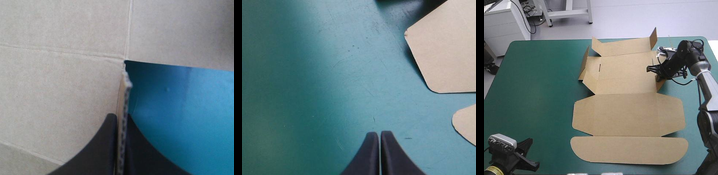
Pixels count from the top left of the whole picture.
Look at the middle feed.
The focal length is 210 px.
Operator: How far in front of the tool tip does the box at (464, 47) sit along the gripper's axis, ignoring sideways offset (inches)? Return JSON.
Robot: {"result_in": 7.8}
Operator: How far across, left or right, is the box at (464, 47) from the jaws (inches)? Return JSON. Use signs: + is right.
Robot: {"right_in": 4.8}
